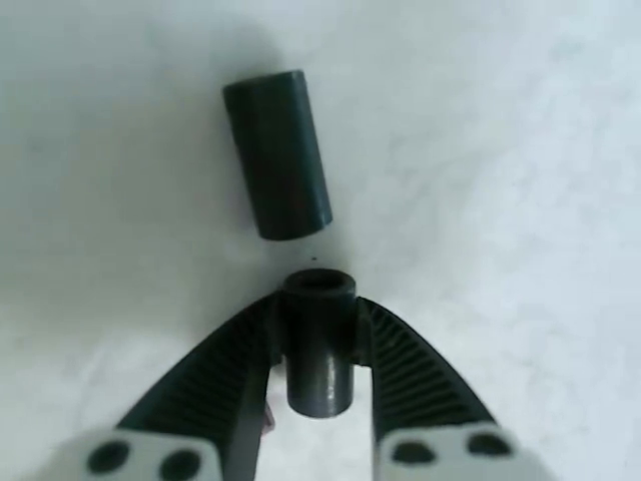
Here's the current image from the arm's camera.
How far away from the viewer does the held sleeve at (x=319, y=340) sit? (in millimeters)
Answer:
Approx. 121 mm.
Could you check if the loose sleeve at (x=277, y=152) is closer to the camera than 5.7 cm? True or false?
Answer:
False.
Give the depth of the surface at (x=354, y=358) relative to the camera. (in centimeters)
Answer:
Approx. 12.8 cm.
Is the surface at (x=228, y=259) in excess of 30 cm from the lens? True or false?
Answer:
False.
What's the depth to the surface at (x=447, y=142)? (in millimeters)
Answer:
Approx. 137 mm.
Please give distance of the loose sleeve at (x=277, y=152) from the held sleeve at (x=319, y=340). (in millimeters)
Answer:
Approx. 51 mm.
